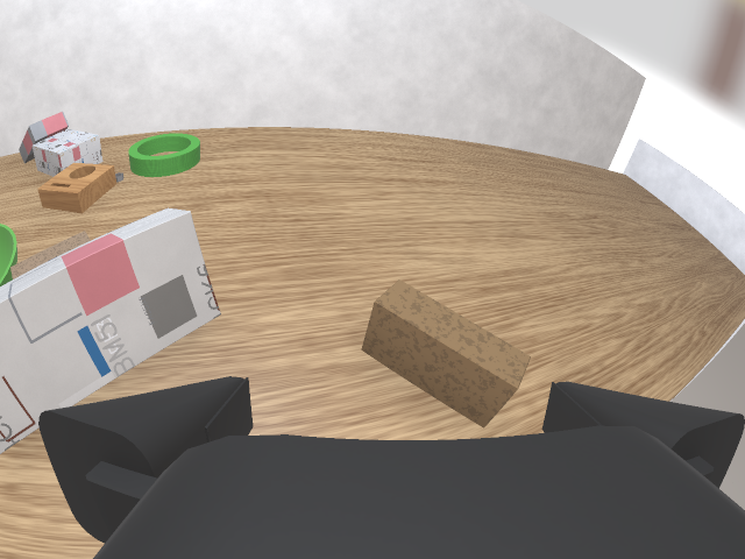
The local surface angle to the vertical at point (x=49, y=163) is 0°.
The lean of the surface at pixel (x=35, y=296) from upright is 21°.
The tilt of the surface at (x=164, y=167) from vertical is 0°.
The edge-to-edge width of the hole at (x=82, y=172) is 36 millimetres.
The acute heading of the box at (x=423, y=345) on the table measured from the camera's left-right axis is 34°.
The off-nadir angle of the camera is 51°.
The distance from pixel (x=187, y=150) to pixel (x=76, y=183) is 150 millimetres.
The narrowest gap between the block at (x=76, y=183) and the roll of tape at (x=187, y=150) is 32 millimetres.
